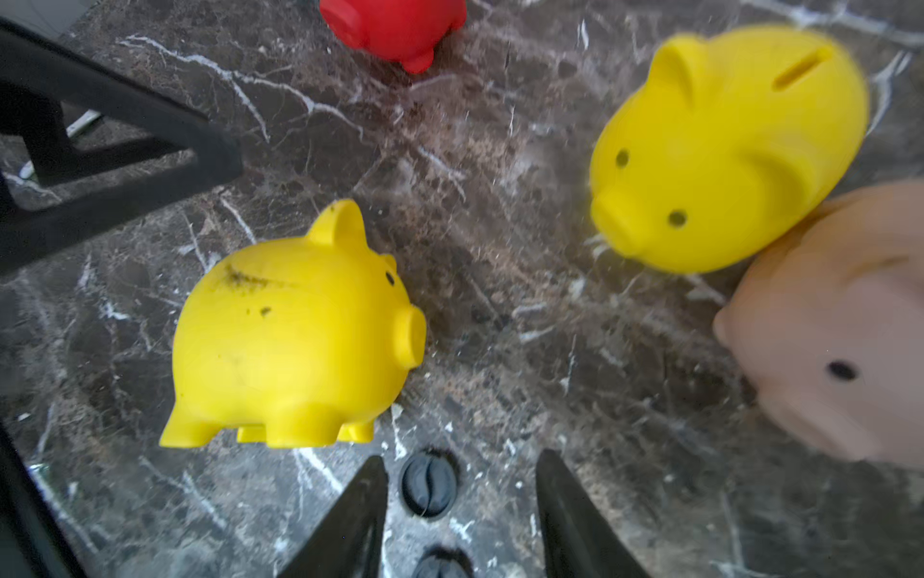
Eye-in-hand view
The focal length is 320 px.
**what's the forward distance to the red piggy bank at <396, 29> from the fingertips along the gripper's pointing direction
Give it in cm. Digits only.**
21.7

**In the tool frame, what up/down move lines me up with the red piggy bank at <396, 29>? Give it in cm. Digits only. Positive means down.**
-13.8

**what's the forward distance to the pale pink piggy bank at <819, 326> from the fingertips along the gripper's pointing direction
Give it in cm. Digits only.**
4.7

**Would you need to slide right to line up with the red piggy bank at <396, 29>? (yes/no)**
No.

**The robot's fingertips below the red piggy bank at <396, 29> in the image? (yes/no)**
Yes.

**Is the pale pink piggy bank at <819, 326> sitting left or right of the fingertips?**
right

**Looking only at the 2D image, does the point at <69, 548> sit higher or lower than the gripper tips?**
Lower.

